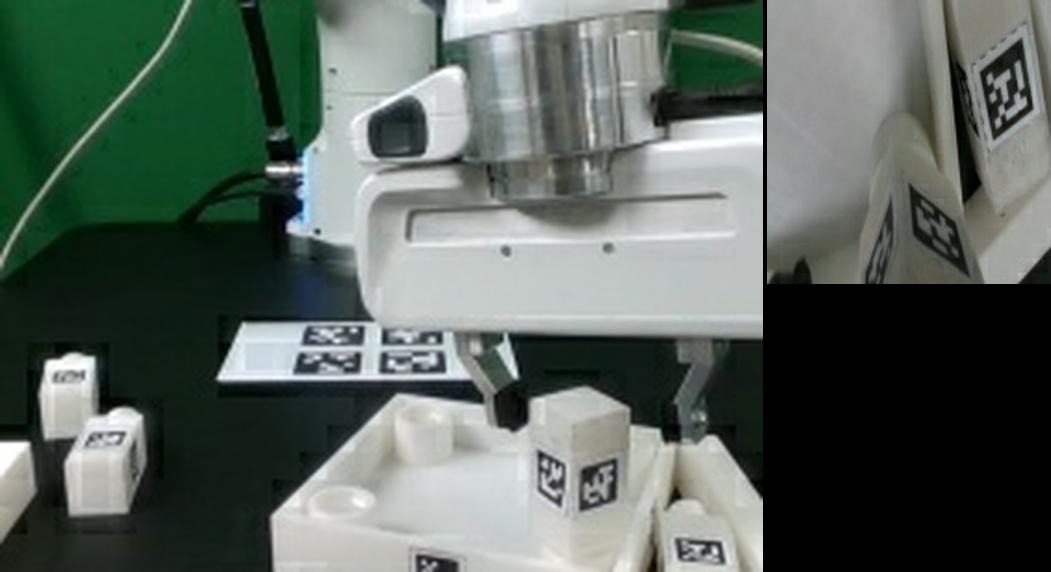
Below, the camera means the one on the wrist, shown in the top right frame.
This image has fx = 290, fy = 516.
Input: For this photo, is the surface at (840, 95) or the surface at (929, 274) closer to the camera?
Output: the surface at (929, 274)
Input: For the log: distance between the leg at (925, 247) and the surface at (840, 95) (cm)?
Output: roughly 7.9 cm
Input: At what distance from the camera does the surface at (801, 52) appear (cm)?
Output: About 14.0 cm.
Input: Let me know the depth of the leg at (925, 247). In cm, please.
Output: 8.5 cm from the camera.
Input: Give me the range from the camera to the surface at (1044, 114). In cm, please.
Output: 13.2 cm.
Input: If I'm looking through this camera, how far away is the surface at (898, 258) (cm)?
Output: The camera is 7.8 cm from the surface at (898, 258).
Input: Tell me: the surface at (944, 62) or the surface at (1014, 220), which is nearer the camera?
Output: The surface at (944, 62) is in front.
